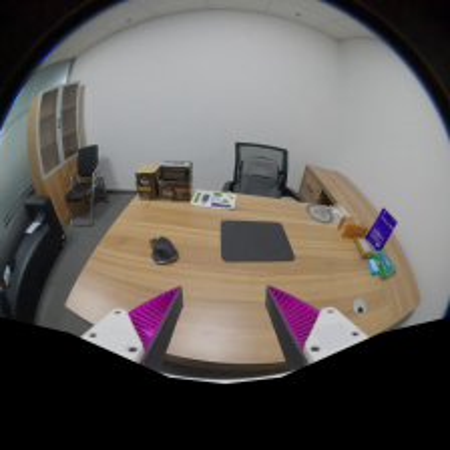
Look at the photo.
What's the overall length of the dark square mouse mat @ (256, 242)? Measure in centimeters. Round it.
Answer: Approx. 25 centimeters.
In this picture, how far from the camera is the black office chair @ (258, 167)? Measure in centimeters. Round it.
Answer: Approx. 118 centimeters.
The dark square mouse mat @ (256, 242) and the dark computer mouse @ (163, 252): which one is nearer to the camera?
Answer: The dark computer mouse.
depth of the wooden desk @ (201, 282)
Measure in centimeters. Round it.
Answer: Approx. 48 centimeters.
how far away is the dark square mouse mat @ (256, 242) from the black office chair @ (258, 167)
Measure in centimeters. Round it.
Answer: Approx. 73 centimeters.
